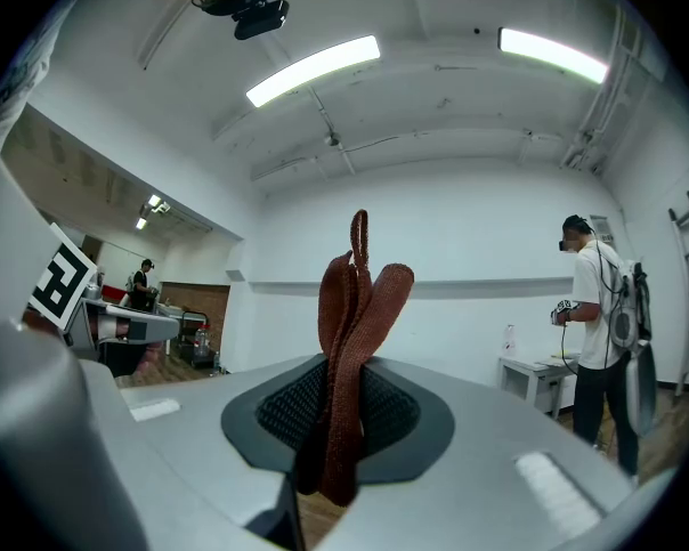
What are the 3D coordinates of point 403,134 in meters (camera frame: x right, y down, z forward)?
(0.633, -1.531, 1.495)

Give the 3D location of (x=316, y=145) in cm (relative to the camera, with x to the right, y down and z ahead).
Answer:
(-36.3, -166.7, 188.5)

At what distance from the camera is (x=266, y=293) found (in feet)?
7.47

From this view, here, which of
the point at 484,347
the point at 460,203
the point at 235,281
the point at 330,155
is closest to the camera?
the point at 484,347

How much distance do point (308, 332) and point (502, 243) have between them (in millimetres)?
2231

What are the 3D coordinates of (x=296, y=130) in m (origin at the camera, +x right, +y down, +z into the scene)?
(-0.596, -1.761, 1.689)

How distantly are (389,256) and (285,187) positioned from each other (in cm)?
201.9

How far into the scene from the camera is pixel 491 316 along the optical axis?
1289 millimetres

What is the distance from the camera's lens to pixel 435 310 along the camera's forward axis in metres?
1.50

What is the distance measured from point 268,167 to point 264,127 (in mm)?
639

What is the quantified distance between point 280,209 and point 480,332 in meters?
2.94

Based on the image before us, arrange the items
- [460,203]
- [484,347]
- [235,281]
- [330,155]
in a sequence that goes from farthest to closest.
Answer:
[235,281] > [330,155] > [460,203] > [484,347]

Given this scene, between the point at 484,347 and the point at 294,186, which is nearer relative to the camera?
the point at 484,347

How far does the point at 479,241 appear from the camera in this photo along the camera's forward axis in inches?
54.37

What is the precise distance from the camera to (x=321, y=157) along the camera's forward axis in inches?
74.34

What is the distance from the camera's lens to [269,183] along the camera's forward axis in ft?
7.93

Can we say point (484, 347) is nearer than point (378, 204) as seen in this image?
Yes

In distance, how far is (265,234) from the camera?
7.927ft

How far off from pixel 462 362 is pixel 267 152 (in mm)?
3377

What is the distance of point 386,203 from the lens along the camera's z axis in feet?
6.03

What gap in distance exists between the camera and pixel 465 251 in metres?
1.41

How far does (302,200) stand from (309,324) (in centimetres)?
170.6

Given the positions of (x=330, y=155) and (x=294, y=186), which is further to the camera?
(x=294, y=186)
